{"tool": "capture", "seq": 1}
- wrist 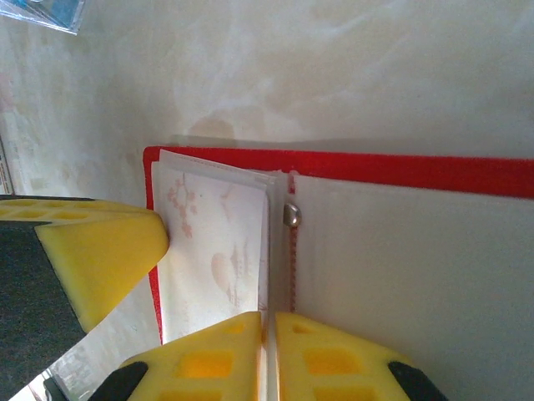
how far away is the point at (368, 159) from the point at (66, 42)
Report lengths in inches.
7.0 inches
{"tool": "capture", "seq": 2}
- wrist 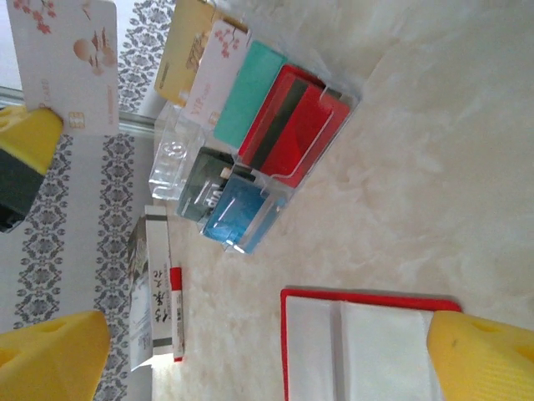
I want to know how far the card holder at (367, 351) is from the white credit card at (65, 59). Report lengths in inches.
About 10.4 inches, straight-line.
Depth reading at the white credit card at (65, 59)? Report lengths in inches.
It's roughly 8.0 inches from the lens.
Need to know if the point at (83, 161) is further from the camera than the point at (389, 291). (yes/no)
Yes.
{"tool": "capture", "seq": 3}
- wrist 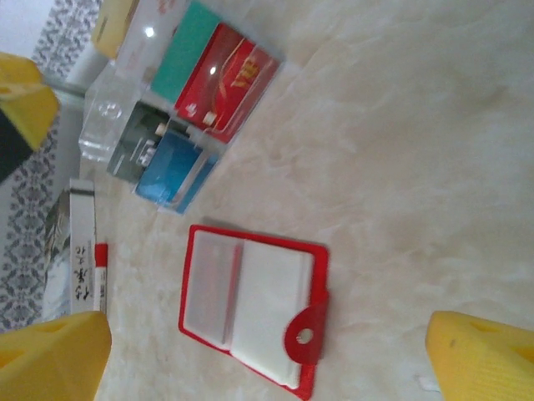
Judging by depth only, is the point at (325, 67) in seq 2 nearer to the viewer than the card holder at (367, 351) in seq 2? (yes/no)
No.
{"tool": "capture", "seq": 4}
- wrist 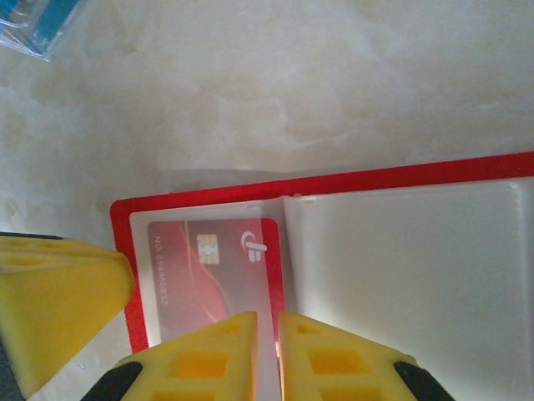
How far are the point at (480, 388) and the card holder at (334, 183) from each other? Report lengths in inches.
2.8 inches or so.
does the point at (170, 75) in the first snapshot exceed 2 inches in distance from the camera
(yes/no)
Yes.
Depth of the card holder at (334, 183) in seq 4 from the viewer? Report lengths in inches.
It's 4.1 inches away.
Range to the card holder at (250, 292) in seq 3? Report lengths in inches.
The camera is 10.5 inches from the card holder at (250, 292) in seq 3.
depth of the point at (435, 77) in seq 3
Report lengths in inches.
Its depth is about 7.4 inches.
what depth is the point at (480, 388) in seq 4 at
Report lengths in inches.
Close to 3.7 inches.
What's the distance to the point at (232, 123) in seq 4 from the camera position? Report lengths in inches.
About 4.8 inches from the camera.
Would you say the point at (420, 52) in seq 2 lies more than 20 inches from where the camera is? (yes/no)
No.
